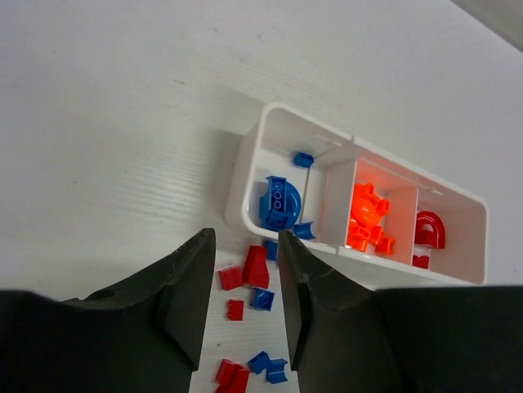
If you reflected this image in a mirror held along its bottom edge, would the reflection show the small blue brick at x=262, y=302 to the right or left of the red arch at x=433, y=237?
A. right
B. left
B
Turned upside down by a half turn, would the image show the red arch at x=433, y=237 in its right half?
A. yes
B. no
B
